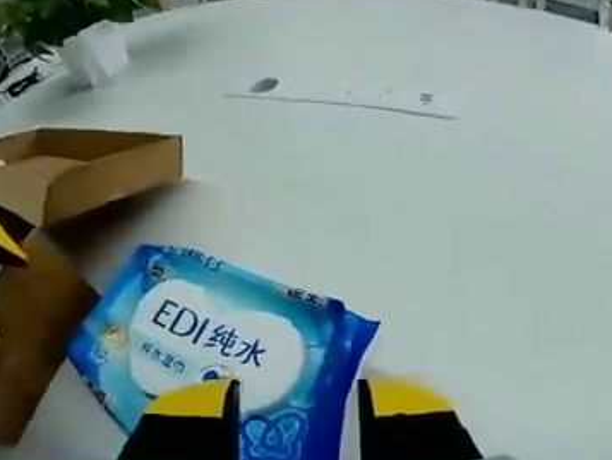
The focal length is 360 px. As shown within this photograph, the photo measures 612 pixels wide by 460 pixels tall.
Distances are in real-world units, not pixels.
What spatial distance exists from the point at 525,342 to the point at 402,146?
0.21 meters

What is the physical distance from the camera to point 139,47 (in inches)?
30.08

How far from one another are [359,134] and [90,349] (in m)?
0.30

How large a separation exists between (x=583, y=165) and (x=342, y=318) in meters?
0.30

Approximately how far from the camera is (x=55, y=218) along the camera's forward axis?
203 millimetres

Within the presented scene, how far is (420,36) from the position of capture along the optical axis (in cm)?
51.9

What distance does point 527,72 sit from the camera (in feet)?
1.34

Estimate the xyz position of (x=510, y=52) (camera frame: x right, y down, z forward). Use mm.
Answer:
(326, -280, 459)

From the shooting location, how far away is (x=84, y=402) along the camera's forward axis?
0.20 metres

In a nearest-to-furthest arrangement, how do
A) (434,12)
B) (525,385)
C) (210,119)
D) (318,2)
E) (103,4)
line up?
1. (525,385)
2. (210,119)
3. (103,4)
4. (434,12)
5. (318,2)

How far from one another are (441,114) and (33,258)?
0.40 meters

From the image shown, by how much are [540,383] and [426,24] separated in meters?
0.61

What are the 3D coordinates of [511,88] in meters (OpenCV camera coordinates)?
(0.264, -0.179, 0.383)

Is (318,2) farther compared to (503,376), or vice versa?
(318,2)

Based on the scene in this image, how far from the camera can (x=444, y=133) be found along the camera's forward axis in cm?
33.8

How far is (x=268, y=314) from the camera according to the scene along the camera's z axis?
0.19 meters

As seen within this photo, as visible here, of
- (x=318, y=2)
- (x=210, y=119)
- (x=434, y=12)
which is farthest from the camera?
(x=318, y=2)

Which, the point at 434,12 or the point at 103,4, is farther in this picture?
the point at 434,12

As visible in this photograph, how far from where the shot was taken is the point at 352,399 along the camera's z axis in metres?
0.19

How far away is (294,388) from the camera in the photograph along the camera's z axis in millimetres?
166

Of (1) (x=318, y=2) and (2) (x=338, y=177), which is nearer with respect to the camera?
(2) (x=338, y=177)

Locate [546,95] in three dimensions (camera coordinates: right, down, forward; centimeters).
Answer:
(31.0, -17.1, 36.7)

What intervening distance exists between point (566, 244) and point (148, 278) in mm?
310
